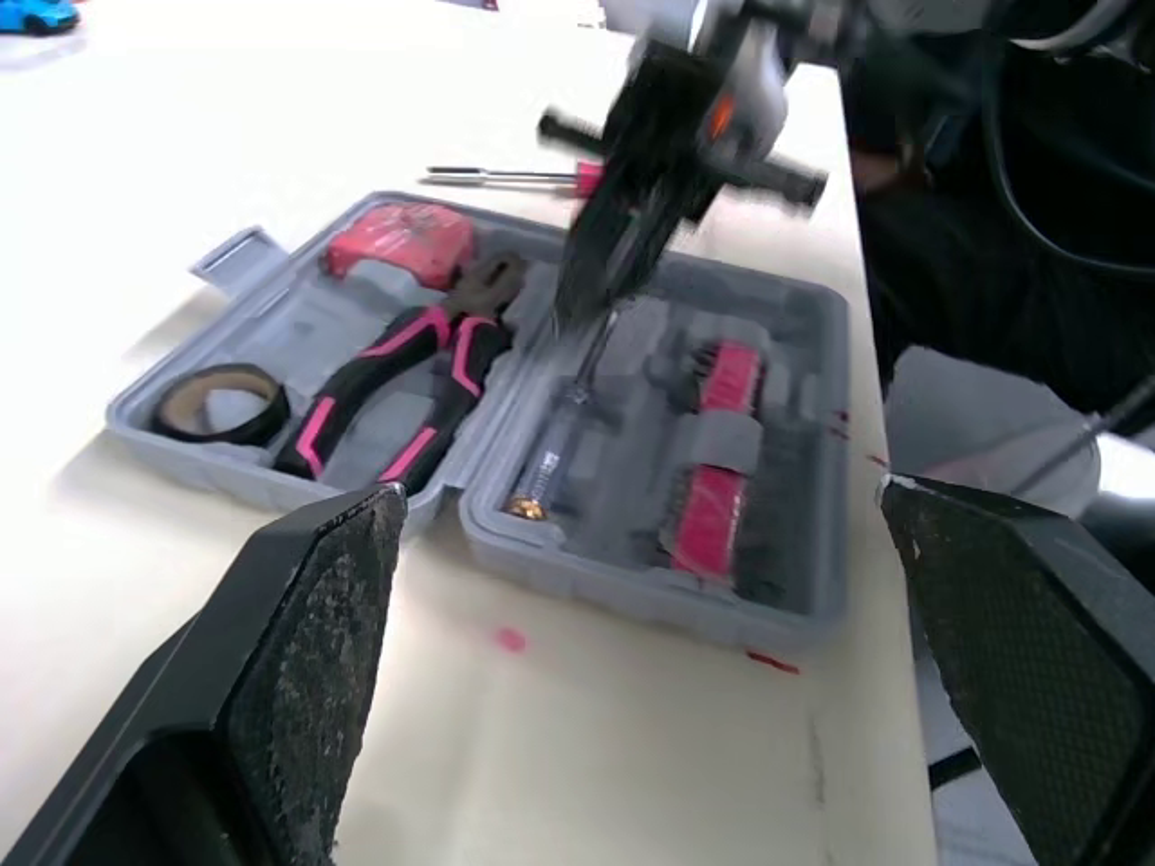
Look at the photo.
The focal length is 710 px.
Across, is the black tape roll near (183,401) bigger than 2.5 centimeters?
yes

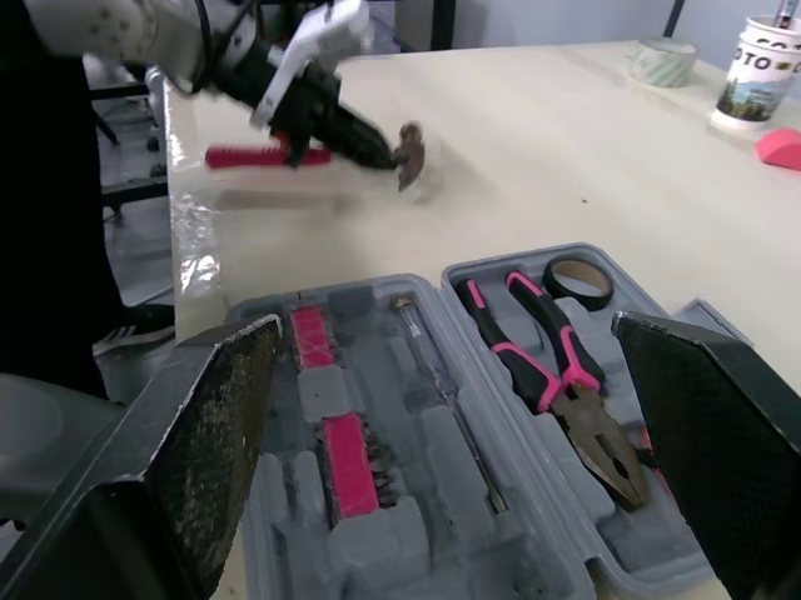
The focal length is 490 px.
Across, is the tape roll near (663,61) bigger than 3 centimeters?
yes

